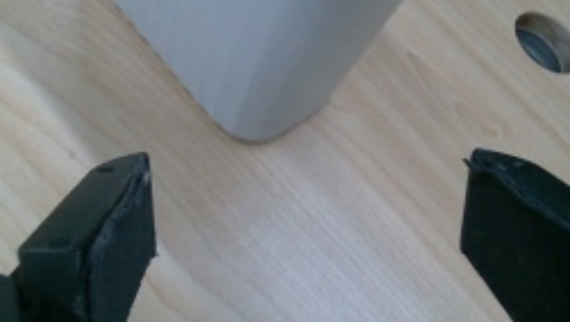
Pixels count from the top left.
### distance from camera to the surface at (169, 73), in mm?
230 mm.

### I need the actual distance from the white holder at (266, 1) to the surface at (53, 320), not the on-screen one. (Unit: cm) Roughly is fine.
11 cm.

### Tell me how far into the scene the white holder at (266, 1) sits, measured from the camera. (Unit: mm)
146 mm.

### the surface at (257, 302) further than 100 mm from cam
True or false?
True.

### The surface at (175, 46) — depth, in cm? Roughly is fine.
21 cm.

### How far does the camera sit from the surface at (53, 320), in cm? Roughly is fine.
7 cm.

